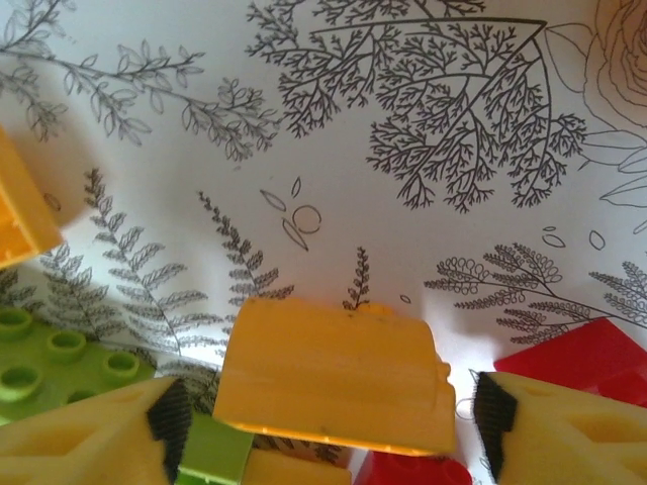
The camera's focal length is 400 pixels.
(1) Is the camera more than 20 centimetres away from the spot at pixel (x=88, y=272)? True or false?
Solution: false
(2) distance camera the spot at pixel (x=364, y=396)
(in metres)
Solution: The spot at pixel (x=364, y=396) sits about 0.078 metres away.
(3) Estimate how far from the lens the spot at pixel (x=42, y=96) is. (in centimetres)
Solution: I'd say 9.5 centimetres.
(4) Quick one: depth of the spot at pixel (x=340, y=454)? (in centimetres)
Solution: About 12.2 centimetres from the camera.
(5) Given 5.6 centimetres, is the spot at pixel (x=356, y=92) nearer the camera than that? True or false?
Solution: false
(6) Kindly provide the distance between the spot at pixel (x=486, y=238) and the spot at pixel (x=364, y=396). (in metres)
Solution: Straight line: 0.050 metres.
